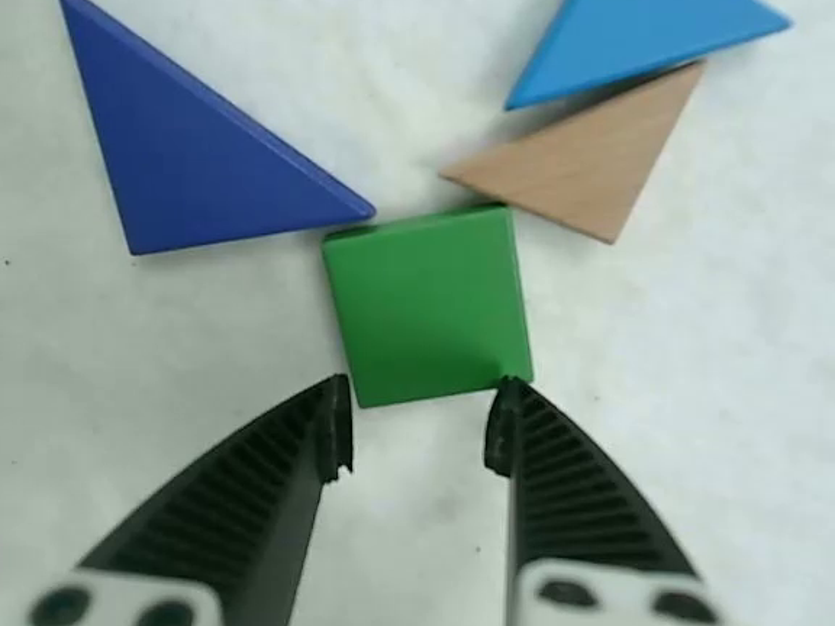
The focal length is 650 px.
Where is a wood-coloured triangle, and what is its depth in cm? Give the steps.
Position in the image: (587, 161)
Edge pixels: (572, 115), (620, 231)
Span in the image = sqrt((620 - 572)^2 + (231 - 115)^2) = 126 px
True span ≈ 2.2 cm
Distance from the camera = focal length * true span / span in the image = 650 * 2.2 / 126 = 11.3 cm
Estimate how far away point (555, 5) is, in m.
0.11
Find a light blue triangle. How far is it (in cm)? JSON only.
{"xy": [641, 16], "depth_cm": 10.4}
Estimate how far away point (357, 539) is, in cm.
15.0
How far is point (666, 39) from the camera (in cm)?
10.4
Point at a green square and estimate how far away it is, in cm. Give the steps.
Position in the image: (426, 300)
Edge pixels: (338, 322), (522, 291)
Span in the image = sqrt((522 - 338)^2 + (322 - 291)^2) = 187 px
True span ≈ 3.5 cm
Distance from the camera = focal length * true span / span in the image = 650 * 3.5 / 187 = 12.2 cm
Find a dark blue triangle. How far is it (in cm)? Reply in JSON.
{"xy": [190, 148], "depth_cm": 11.7}
